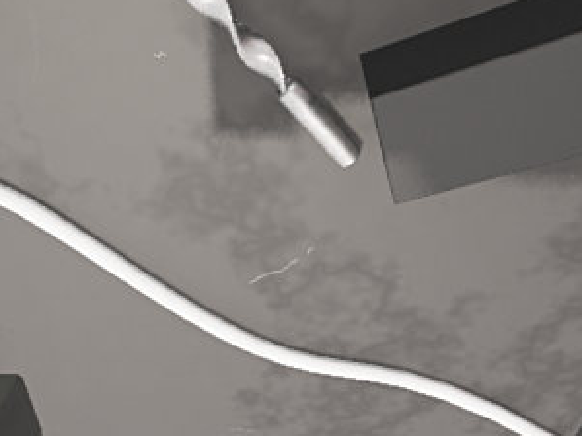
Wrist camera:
Between the surface at (364,314) and the block at (516,86), the greater distance from the camera belongs to the surface at (364,314).
The surface at (364,314) and the block at (516,86) sit about 4 inches from each other.
The estimated distance from the surface at (542,382) to the surface at (314,310) is 4 inches.
The surface at (339,207) appears at a camera distance of 9 inches.
A straight line from the surface at (559,372) to the surface at (339,207) would be 5 inches long.
